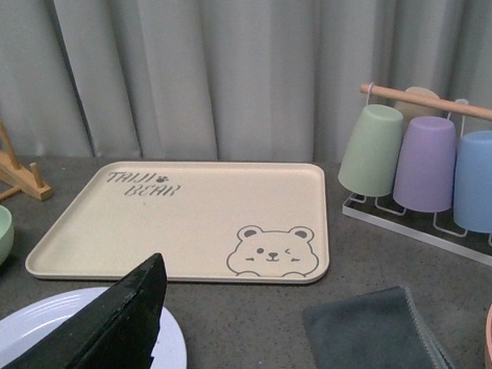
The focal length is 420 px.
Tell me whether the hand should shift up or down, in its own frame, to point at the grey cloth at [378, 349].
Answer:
Down
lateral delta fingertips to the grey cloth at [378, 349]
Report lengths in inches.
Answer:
Right 2.9 in
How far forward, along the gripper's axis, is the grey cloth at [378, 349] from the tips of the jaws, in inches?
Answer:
7.4 in
